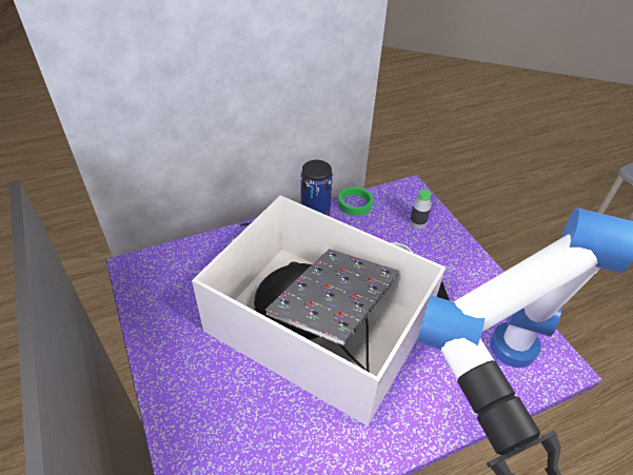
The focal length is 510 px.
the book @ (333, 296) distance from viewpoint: 38.7 inches
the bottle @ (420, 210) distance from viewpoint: 50.9 inches
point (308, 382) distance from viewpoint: 38.4 inches
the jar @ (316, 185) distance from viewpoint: 49.3 inches
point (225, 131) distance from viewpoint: 58.5 inches
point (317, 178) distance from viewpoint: 48.8 inches
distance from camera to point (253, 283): 46.7 inches
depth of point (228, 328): 40.0 inches
